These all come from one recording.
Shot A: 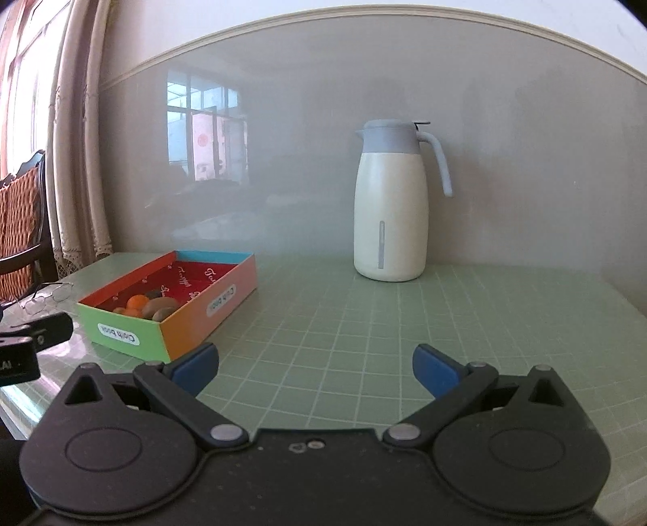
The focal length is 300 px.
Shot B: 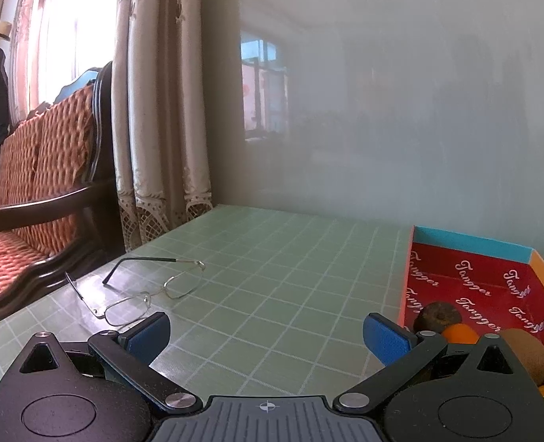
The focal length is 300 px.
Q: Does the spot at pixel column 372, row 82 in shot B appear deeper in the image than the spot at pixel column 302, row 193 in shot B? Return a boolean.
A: false
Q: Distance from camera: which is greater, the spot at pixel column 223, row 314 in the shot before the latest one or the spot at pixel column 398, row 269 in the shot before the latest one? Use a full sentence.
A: Between the spot at pixel column 223, row 314 in the shot before the latest one and the spot at pixel column 398, row 269 in the shot before the latest one, the object deeper in the scene is the spot at pixel column 398, row 269 in the shot before the latest one.
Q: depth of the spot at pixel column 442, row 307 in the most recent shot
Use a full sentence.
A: The depth of the spot at pixel column 442, row 307 in the most recent shot is 21.1 cm.
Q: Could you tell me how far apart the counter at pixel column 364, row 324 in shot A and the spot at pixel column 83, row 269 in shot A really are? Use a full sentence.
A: As the crow flies, the counter at pixel column 364, row 324 in shot A to the spot at pixel column 83, row 269 in shot A is 69.2 cm.
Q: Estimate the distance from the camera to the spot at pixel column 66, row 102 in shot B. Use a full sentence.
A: Measured from the camera, the spot at pixel column 66, row 102 in shot B is 68.8 cm away.
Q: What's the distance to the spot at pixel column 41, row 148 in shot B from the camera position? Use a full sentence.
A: The spot at pixel column 41, row 148 in shot B appears at a camera distance of 80.0 cm.
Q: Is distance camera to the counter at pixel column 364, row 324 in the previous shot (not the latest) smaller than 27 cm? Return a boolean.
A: false
